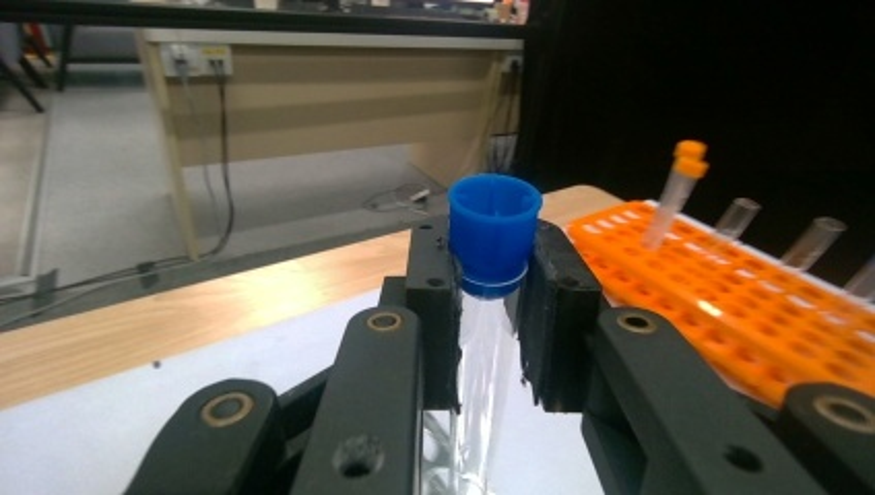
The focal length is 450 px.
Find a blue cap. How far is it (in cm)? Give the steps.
Pixel: (496, 201)
Edges: (496, 176), (496, 295)
Size in the image = 295 - 176 = 119 px
Actual size ~ 2.6 cm
Depth = focal length * actual size / size in the image = 450 * 2.6 / 119 = 9.8 cm
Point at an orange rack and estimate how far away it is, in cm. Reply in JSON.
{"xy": [779, 331], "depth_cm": 31.5}
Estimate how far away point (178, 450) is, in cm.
5.1
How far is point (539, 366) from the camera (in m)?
0.08
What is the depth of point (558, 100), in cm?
139.9
